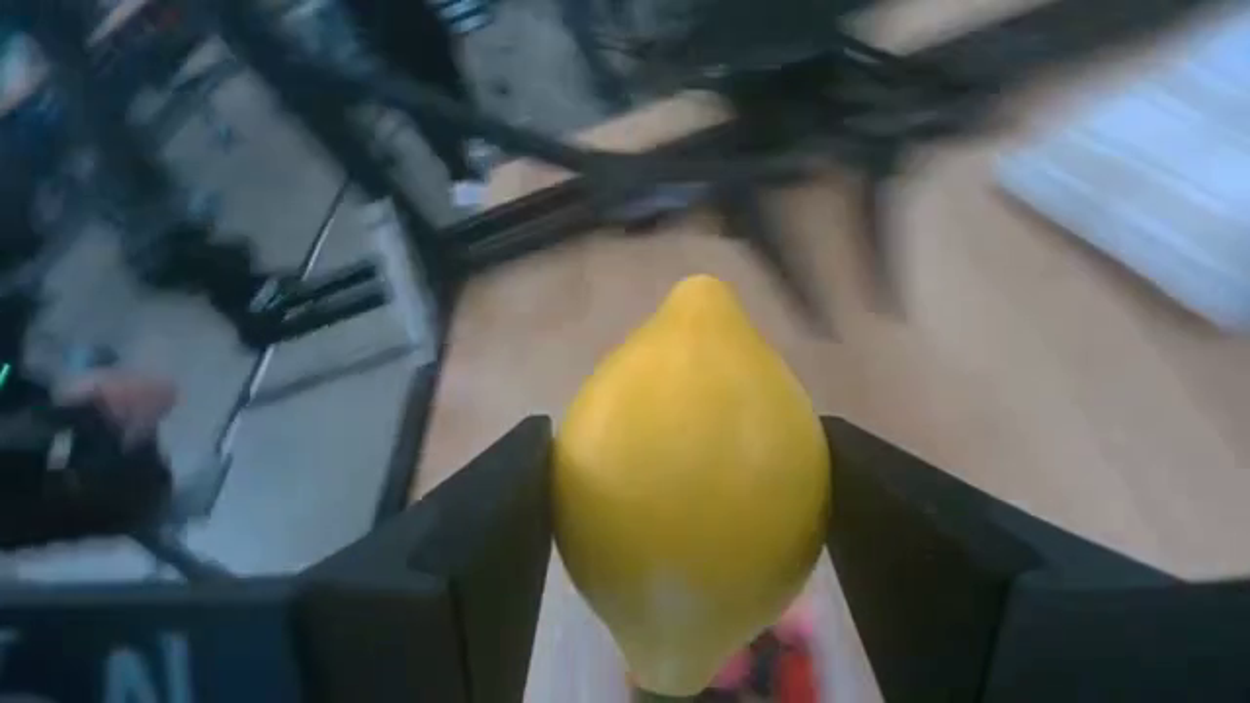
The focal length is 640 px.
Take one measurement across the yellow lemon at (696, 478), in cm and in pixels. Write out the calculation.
Actual size ≈ 4.5 cm
Endpoints: (580, 589), (800, 381)
Apparent size = √((800 − 580)² + (589 − 381)²) = 303 px
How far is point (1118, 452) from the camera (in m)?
0.270
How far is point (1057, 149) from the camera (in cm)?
33.8
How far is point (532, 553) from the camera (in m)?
0.089
